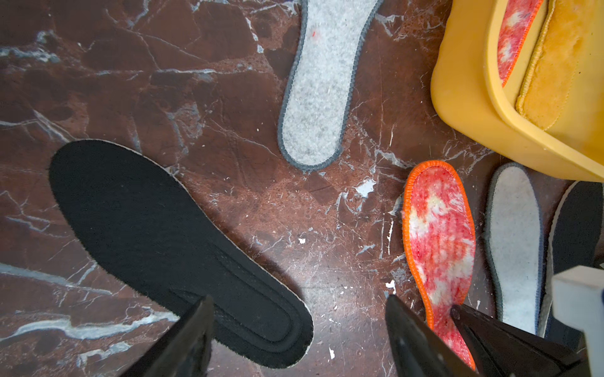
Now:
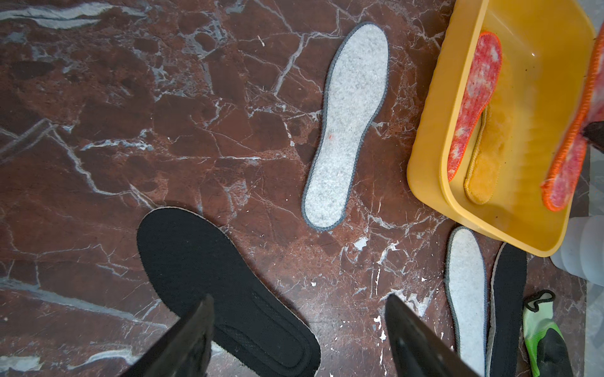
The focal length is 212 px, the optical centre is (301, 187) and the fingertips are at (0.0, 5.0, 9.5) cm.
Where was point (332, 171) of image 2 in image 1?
[319, 86]
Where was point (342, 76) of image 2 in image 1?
out of view
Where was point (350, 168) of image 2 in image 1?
[347, 81]
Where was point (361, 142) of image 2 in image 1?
[361, 42]
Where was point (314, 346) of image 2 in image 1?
[304, 317]
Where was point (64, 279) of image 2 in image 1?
out of view
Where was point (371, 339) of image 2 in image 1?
[382, 308]
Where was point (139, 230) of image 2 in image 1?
[51, 170]
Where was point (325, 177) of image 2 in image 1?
[310, 94]
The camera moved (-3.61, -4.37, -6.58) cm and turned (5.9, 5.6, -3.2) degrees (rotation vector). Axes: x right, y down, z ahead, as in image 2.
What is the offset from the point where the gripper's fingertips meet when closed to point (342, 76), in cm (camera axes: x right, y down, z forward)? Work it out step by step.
Same point in image 1: out of view, so can't triangulate
Depth ≈ 26.4 cm
Right of the camera ≈ 5.2 cm
Down from the camera ≈ -13.0 cm
From the fingertips = (right, down, depth) - fingertips = (5.2, -13.0, 26.4) - (0.0, 5.0, 9.5) = (5.2, -18.0, 16.9) cm
Between the fingers? no
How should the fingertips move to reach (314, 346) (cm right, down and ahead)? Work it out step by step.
Same point in image 1: (304, 317)
Lens distortion: small
Without the rotation = (304, 317) rotated by (-5.9, -5.6, 3.2) degrees = (274, 349)
Shift in x = 274 - 314 = -40 px
Pixels from centre = 274 - 301 = -27 px
Depth = (focal length × move right - pixels from centre × move ahead) / shift = (212 × (-3.61) - (-27) × (-6.58)) / (-40) = (-765.32 - 177.66) / (-40) = -942.98 / (-40) = 23.6 cm
Right of the camera ≈ 1.5 cm
Down from the camera ≈ 16.7 cm
From the fingertips = (right, down, depth) - fingertips = (1.5, 16.7, 23.6) - (0.0, 5.0, 9.5) = (1.5, 11.7, 14.1) cm
Between the fingers? no
